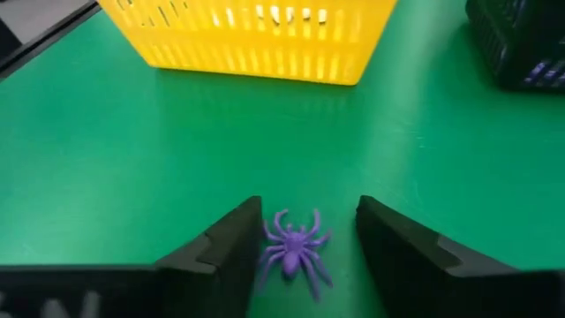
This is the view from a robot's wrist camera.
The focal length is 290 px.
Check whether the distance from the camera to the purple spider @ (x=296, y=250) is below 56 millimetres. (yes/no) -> No
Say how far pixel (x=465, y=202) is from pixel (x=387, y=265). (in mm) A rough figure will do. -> 53 millimetres
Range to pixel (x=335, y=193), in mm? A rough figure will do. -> 116 millimetres
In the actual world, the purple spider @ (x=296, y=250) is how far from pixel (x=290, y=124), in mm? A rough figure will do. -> 68 millimetres
